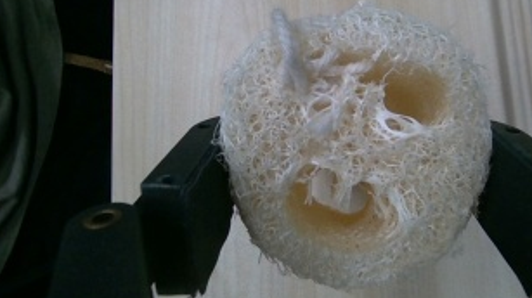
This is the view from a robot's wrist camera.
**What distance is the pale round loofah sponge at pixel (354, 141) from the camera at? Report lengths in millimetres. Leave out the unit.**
77

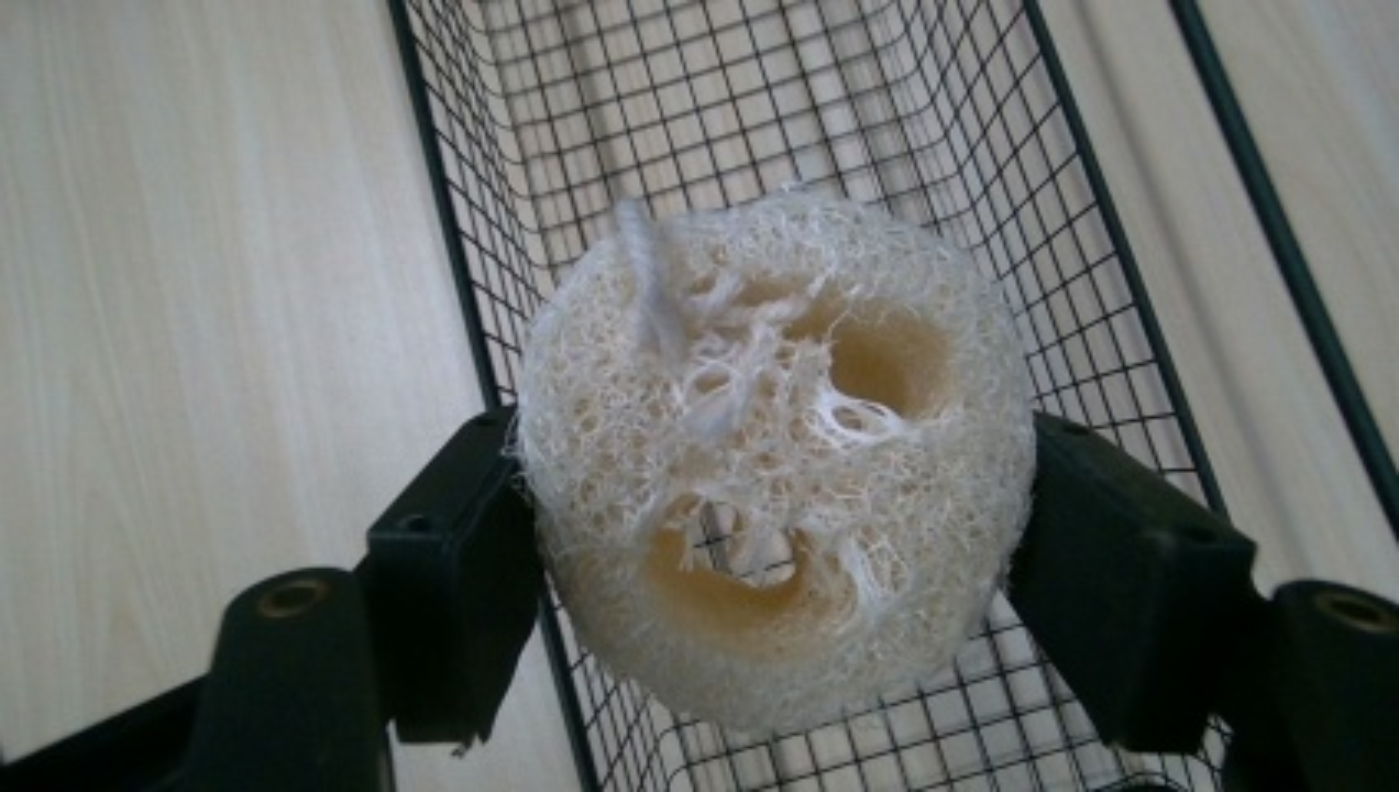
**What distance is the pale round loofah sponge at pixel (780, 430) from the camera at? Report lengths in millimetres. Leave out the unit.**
77

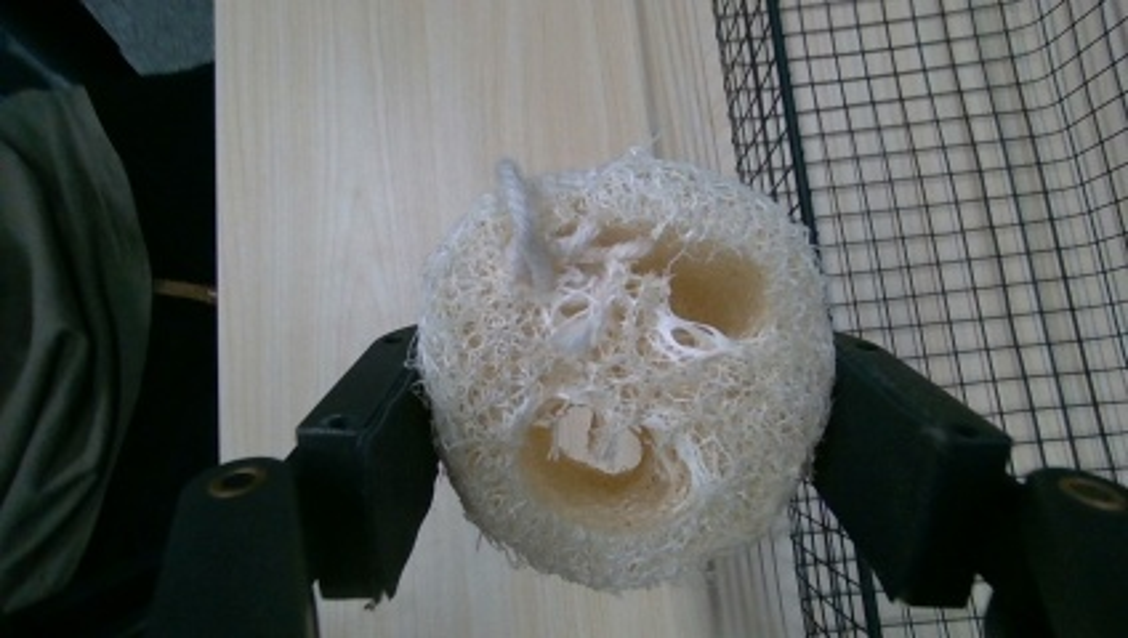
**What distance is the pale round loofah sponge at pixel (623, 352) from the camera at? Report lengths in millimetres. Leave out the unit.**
77

